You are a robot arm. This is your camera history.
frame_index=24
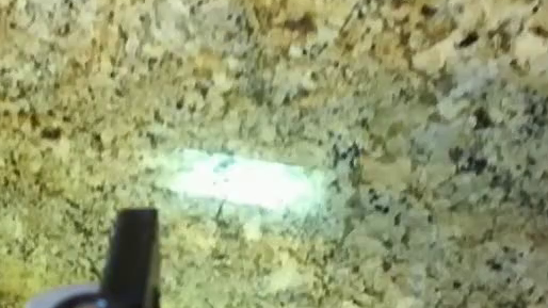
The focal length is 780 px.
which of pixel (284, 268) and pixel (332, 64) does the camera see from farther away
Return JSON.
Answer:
{"result": "pixel (284, 268)"}
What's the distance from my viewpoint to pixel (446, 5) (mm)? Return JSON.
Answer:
{"result_mm": 453}
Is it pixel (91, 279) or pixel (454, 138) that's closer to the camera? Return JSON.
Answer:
{"result": "pixel (454, 138)"}
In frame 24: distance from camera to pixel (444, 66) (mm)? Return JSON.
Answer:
{"result_mm": 473}
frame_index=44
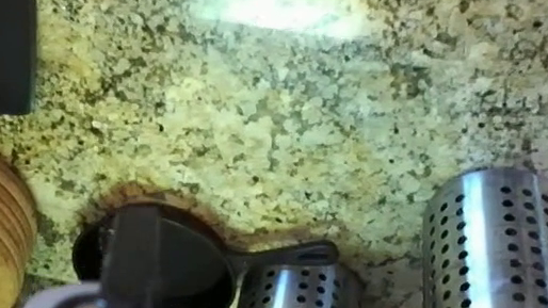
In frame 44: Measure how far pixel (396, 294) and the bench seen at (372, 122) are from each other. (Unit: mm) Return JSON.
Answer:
{"result_mm": 201}
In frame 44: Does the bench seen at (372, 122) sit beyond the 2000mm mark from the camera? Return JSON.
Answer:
{"result": false}
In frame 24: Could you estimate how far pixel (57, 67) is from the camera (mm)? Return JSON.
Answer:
{"result_mm": 516}
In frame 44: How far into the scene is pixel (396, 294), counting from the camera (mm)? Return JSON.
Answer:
{"result_mm": 737}
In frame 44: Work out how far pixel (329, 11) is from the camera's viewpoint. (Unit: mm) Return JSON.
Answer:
{"result_mm": 560}
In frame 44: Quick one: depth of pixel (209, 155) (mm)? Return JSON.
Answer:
{"result_mm": 661}
